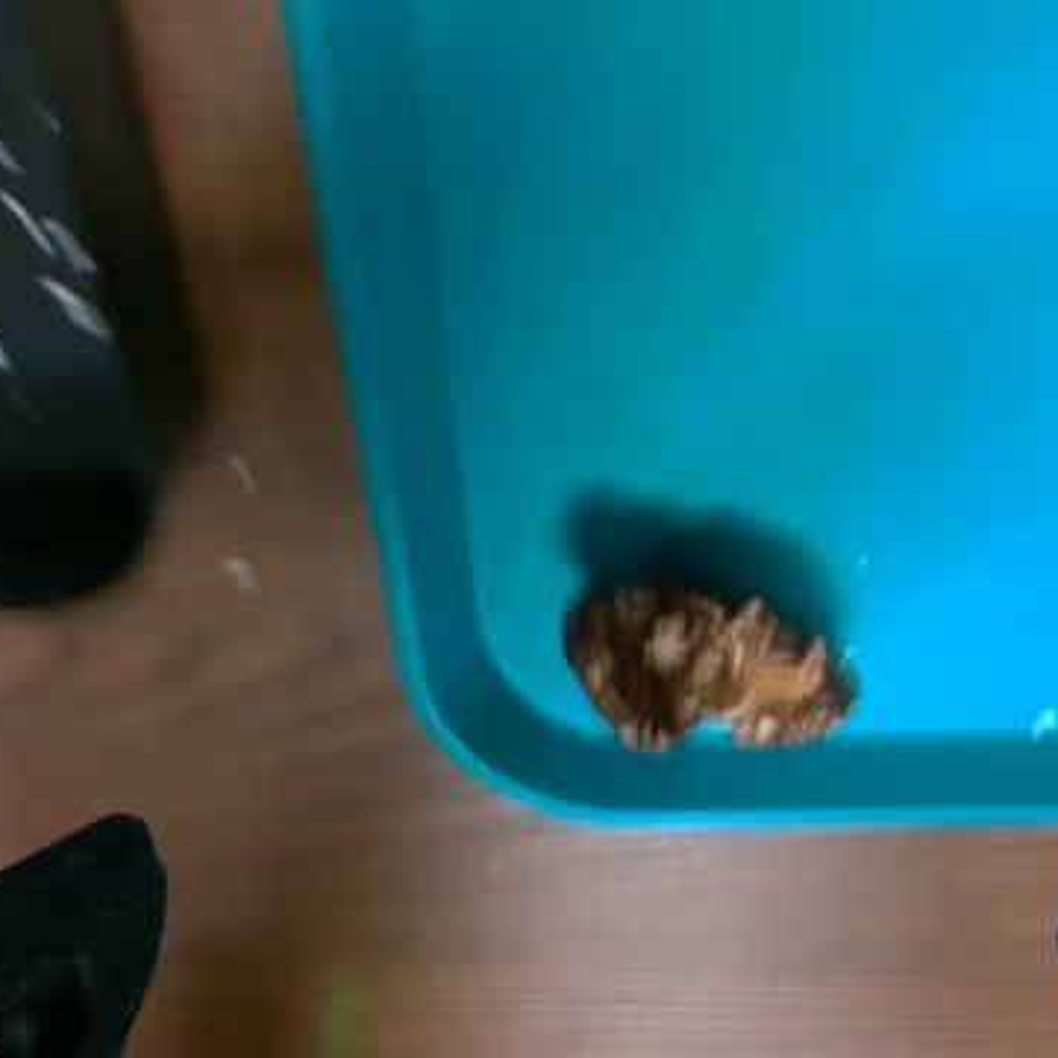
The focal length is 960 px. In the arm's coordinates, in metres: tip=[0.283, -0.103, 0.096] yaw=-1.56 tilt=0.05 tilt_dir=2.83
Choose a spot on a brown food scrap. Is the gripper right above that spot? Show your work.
Brown food scrap: at (683, 659)
Going straight down, the gripper lands at: (621, 444)
Error right in the image ≈ 0.013 m
Error up in the image ≈ -0.034 m
Image right, in the arm's axes = (cos(yaw), sin(yaw)) = (cos(-1.56), sin(-1.56)) = (0.011, -1.000)
Image up, in the arm's axes = (-sin(yaw), cos(yaw)) = (1.000, 0.011)
Move = error right * image right + error up * image up = 0.013 * (0.011, -1.000) + (-0.034) * (1.000, 0.011) = (-0.034, -0.013) m
Target = tip + move = (0.283, -0.103) + (-0.034, -0.013) = (0.249, -0.116) m
Length of the move = sqrt((-0.034)^2 + (-0.013)^2) = 0.036 m
Lined up (within 0.02 m)? 0.036 >= 0.02, so no
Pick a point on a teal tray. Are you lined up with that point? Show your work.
Teal tray: at (997, 312)
Going straight down, the gripper lands at: (621, 444)
Error right in the image ≈ 0.068 m
Error up in the image ≈ 0.027 m
Image right, in the arm's axes = (cos(yaw), sin(yaw)) = (cos(-1.56), sin(-1.56)) = (0.011, -1.000)
Image up, in the arm's axes = (-sin(yaw), cos(yaw)) = (1.000, 0.011)
Move = error right * image right + error up * image up = 0.068 * (0.011, -1.000) + 0.027 * (1.000, 0.011) = (0.028, -0.068) m
Target = tip + move = (0.283, -0.103) + (0.028, -0.068) = (0.311, -0.171) m
Length of the move = sqrt(0.028^2 + (-0.068)^2) = 0.074 m
Lined up (within 0.02 m)? 0.074 >= 0.02, so no
